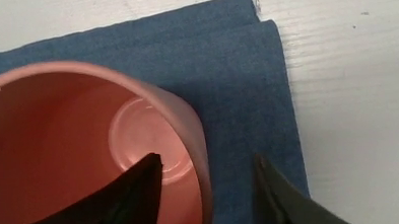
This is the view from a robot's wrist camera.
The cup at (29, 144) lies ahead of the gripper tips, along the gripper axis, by 0.9cm.
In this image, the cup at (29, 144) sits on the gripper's left.
